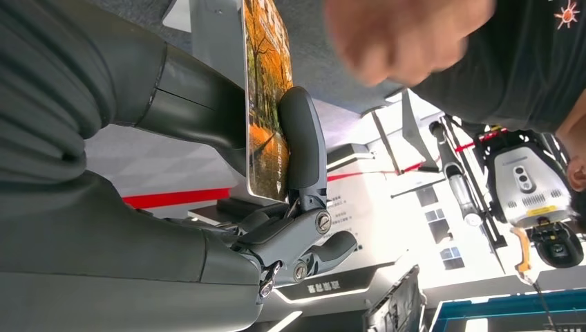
Depth of pixel (453, 155) from the viewer?

About 1.61 m

Depth of pixel (456, 190) from the viewer?

About 1.62 m

Pixel (456, 190) and pixel (453, 155): distance?

About 0.19 m

